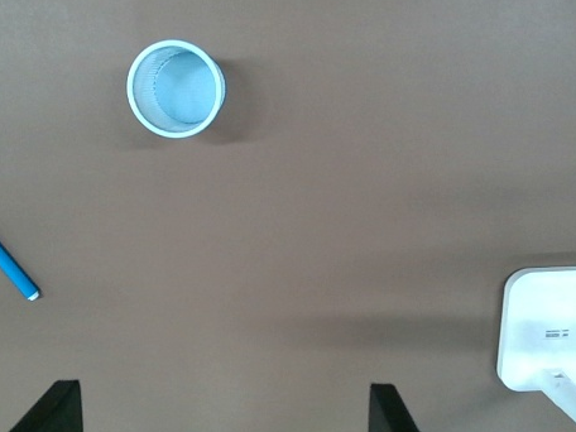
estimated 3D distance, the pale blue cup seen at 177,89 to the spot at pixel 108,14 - 11 centimeters.
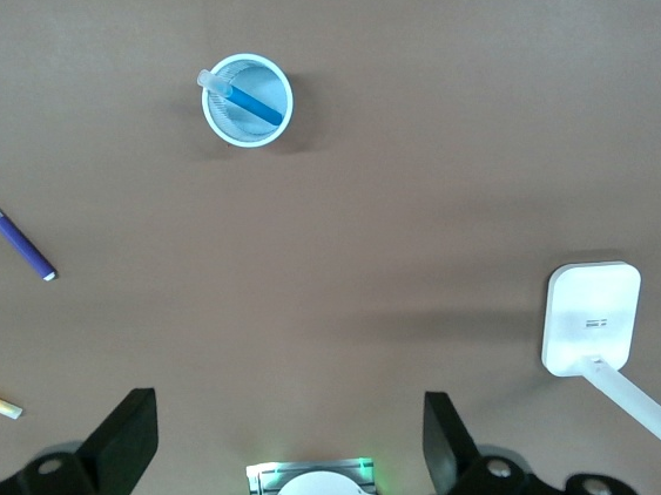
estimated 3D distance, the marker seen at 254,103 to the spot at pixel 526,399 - 57 centimeters.
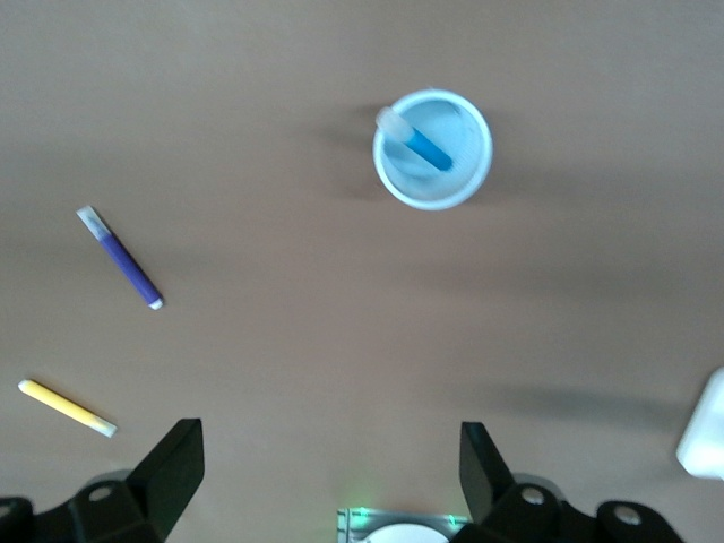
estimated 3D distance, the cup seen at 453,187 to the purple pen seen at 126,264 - 37 centimeters.
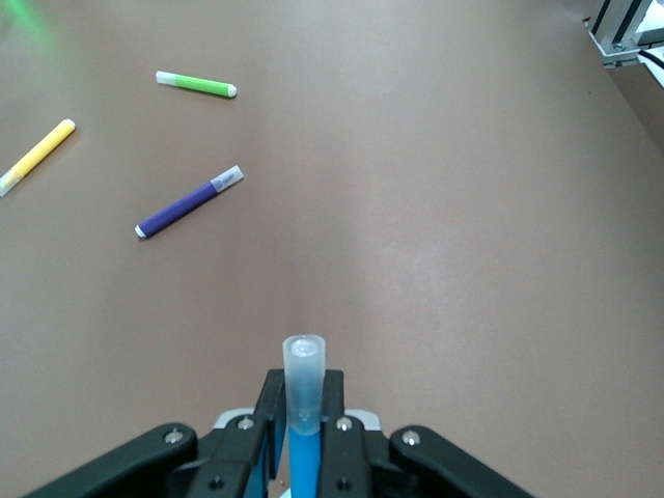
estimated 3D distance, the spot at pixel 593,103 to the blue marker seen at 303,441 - 48 centimeters.
